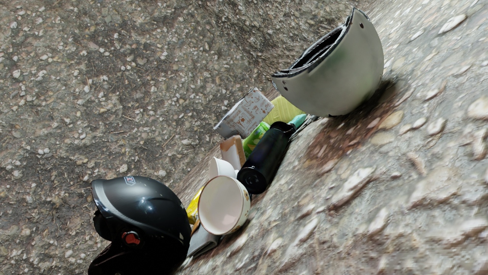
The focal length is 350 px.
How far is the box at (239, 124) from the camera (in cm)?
98.3
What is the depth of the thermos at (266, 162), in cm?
82.6
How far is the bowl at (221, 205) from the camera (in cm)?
68.7
